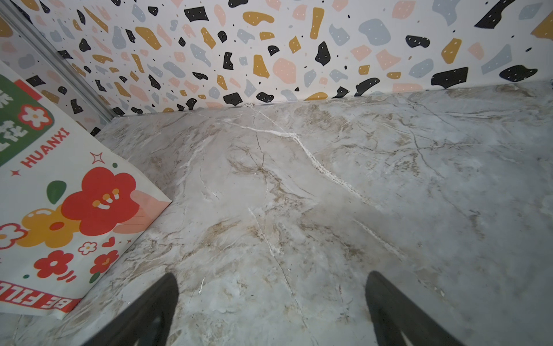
Looking through the camera, point <107, 191> is about 0.281 m away.
Between point <56, 259> and point <136, 309>, the one more in the foreground is point <136, 309>.
Point <342, 31> lies at roughly 0.379 m from the camera.
With point <277, 212> set to zero depth, point <460, 39> sits at 0.046 m.
Point <56, 259> and point <342, 31> sit about 0.569 m from each other.
